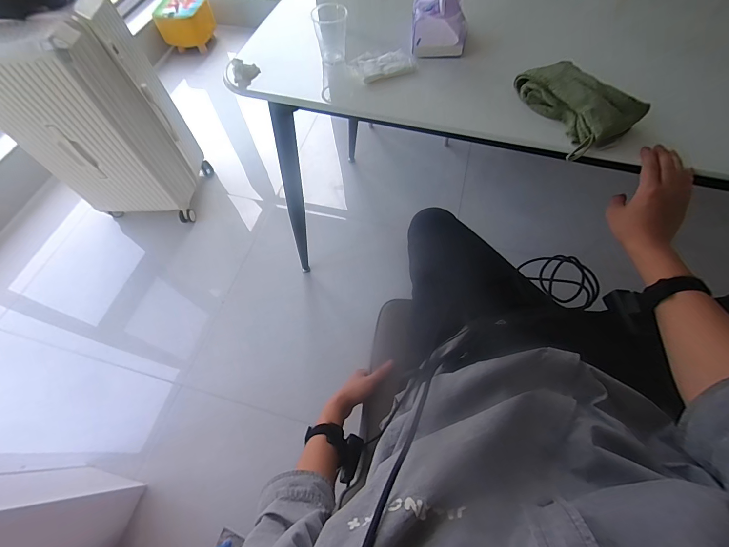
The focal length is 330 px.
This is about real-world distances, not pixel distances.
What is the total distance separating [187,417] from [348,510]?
1.064m

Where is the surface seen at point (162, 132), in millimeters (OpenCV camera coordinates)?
(-738, -513, 1196)

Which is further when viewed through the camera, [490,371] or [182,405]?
[182,405]

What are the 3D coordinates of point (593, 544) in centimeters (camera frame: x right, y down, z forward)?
(13.5, 15.9, 19.3)

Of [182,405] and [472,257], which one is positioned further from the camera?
[182,405]

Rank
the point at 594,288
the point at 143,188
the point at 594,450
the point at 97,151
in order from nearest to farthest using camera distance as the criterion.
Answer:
the point at 594,450
the point at 594,288
the point at 97,151
the point at 143,188

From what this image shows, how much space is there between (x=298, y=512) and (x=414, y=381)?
0.819 feet

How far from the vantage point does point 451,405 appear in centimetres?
39.6

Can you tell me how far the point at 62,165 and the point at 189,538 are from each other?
1.323 m

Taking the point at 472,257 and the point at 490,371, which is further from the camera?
the point at 472,257

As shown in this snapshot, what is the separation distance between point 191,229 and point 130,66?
0.636 metres

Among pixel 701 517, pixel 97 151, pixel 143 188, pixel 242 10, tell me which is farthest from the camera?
pixel 242 10

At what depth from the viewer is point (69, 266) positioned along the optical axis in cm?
195.1

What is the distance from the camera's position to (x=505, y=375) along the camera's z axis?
0.414 meters

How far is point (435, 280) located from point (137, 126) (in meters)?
1.104

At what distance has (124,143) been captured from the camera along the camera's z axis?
1086 mm

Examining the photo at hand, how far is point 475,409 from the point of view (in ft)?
1.310

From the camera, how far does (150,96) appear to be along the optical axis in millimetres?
1131

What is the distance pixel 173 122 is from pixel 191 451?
1189mm

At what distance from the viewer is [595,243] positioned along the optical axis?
1360 millimetres

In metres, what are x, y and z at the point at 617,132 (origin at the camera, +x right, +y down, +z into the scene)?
(0.402, -0.223, 0.520)

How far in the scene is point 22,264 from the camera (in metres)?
1.721

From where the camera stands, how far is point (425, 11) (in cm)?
61.3
